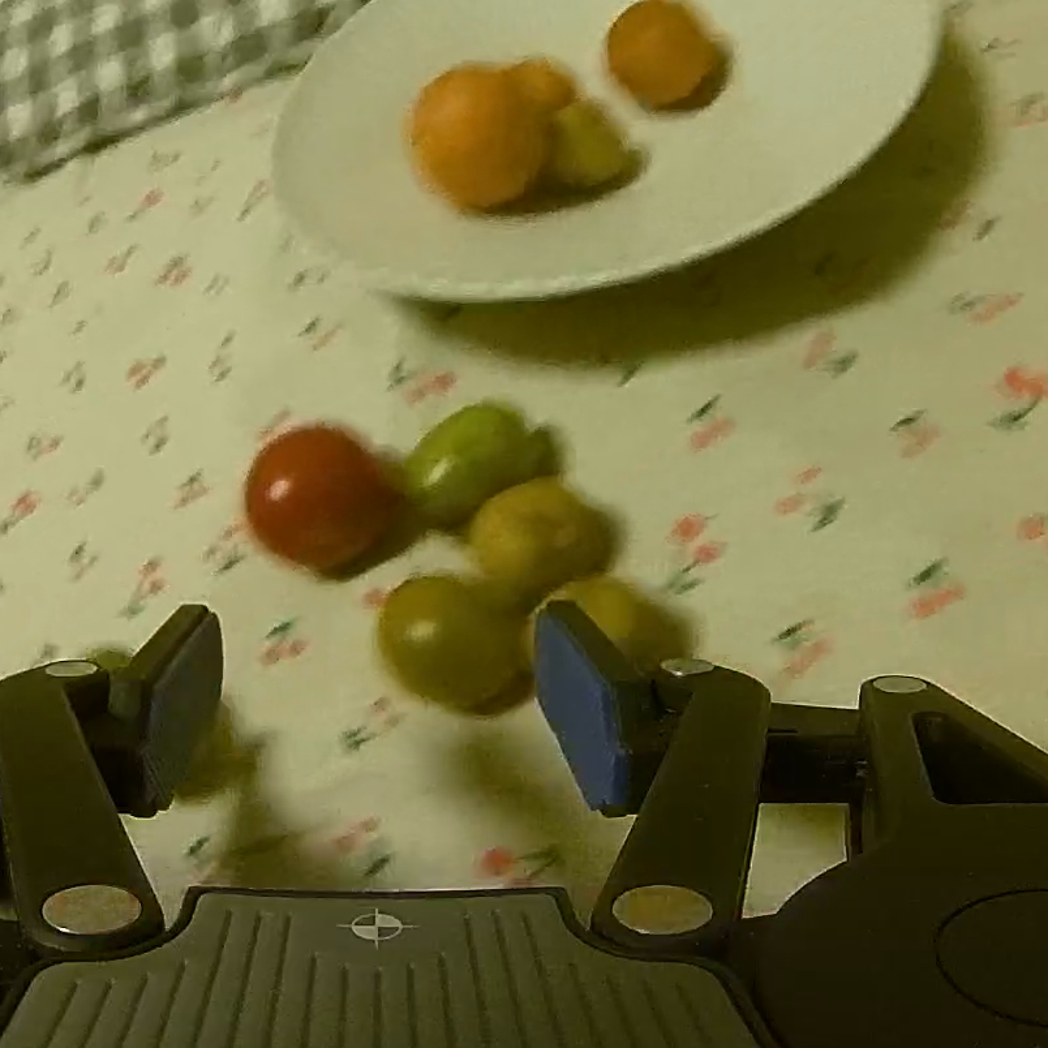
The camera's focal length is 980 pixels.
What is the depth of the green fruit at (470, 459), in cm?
22.9
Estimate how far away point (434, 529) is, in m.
0.239
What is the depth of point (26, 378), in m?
0.367
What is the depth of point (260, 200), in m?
0.361
